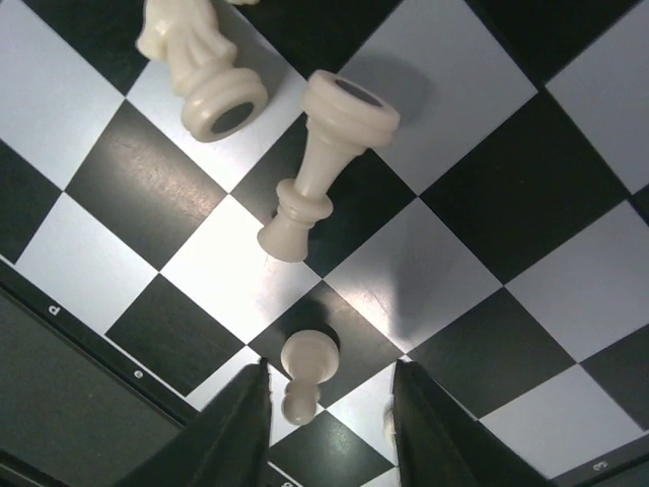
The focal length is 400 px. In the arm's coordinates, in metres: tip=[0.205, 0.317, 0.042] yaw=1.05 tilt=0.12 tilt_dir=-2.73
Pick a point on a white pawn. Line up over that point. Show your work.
White pawn: pixel (309, 354)
Spot straight below the gripper: (333, 368)
Gap right in the image ≈ -0.006 m
Gap up in the image ≈ 0.002 m
Image right, in the arm's axes = (cos(yaw), sin(yaw)) = (cos(1.05), sin(1.05)) = (0.498, 0.867)
Image up, in the arm's axes = (-sin(yaw), cos(yaw)) = (-0.867, 0.498)
Move = gap right × image right + gap up × image up = -0.006 × (0.498, 0.867) + 0.002 × (-0.867, 0.498) = (-0.005, -0.004) m
Goal = tip + move = (0.205, 0.317) + (-0.005, -0.004) = (0.200, 0.313) m
Distance to move = √((-0.005)² + (-0.004)²) = 0.006 m
Lined up to begin with (within 0.02 m)? 0.006 < 0.02, so yes
